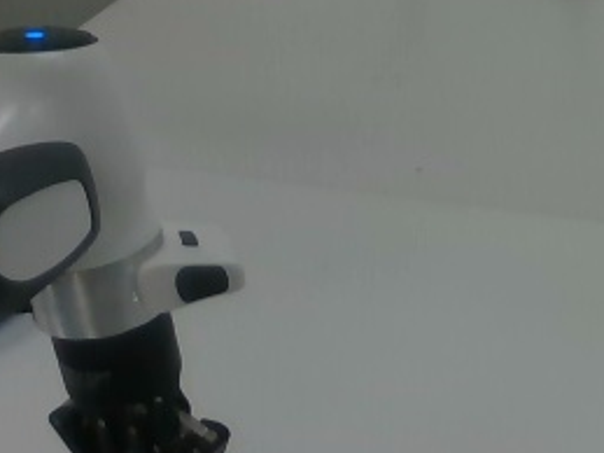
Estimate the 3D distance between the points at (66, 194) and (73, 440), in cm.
24.4
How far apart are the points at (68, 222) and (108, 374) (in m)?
0.133
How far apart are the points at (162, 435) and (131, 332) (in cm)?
7.6
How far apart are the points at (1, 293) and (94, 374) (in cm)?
13.4
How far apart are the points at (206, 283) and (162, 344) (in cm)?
5.1
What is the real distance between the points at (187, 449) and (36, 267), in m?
0.196
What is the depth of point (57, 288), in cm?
83.2
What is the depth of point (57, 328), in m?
0.849
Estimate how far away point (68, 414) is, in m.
0.948
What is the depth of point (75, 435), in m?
0.946
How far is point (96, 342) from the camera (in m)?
0.868
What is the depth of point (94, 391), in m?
0.874
